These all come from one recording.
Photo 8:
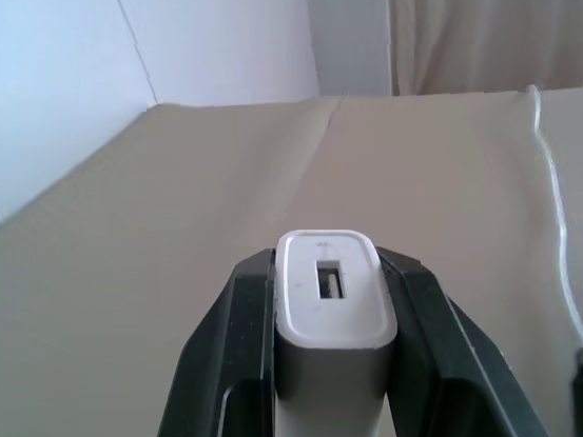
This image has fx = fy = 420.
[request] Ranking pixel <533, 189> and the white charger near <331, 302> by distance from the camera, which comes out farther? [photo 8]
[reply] Pixel <533, 189>.
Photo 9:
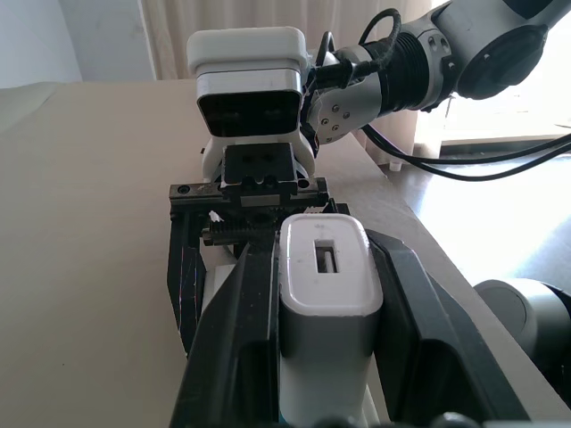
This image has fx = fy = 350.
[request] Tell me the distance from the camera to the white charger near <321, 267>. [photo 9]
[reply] Looks like 86 mm.
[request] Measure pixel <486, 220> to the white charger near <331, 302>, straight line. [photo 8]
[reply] roughly 377 mm
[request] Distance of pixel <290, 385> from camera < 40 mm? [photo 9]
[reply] No.
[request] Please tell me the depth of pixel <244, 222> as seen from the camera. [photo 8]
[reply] Estimated at 474 mm.
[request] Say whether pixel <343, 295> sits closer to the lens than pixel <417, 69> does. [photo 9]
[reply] Yes.
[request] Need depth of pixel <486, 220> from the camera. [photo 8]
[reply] Roughly 406 mm.
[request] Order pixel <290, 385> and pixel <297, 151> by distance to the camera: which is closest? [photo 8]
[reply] pixel <290, 385>
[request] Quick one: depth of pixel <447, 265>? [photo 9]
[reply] 227 mm.
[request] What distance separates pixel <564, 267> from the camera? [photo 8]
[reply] Close to 341 mm.
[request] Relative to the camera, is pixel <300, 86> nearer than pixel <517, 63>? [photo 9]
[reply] Yes.
